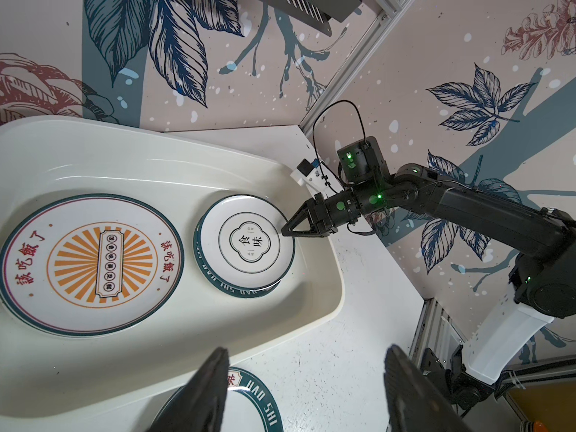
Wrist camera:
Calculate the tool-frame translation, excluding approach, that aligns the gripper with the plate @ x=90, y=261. 26.8 centimetres to the left, 10.1 centimetres down
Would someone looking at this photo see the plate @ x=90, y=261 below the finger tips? no
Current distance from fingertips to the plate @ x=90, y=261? 34.8 centimetres
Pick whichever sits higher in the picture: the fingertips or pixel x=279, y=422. the fingertips
